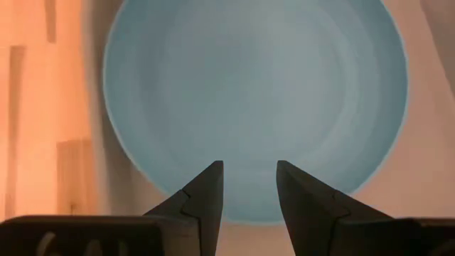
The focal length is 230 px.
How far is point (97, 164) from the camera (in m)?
0.208
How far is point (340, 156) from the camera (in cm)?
20.2
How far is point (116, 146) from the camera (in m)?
0.198
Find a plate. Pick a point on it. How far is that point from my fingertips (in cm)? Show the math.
Where the fingertips would meet: at (250, 169), depth ≈ 10.9 cm
Plate: at (257, 92), depth ≈ 21.8 cm
Forward = object depth - fingertip depth = 21.8 - 10.9 = 10.9 cm
Right of the fingertips ≈ 1.7 cm
Down from the fingertips ≈ -5.4 cm
Distance = √(forward² + right² + down²) = √(10.9² + 1.7² + (-5.4)²) = 12.3 cm
